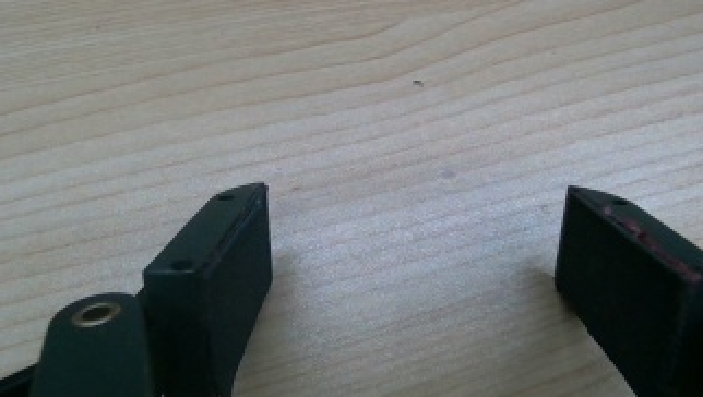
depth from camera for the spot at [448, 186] Approx. 12.2 cm.
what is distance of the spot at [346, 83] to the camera Approx. 13.8 cm.
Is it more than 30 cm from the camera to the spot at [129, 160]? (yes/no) No.
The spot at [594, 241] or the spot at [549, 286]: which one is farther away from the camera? The spot at [549, 286].
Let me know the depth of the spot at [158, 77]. Approx. 14.0 cm.
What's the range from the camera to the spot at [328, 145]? Approx. 12.8 cm.
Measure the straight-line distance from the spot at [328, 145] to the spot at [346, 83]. Approx. 2.2 cm.
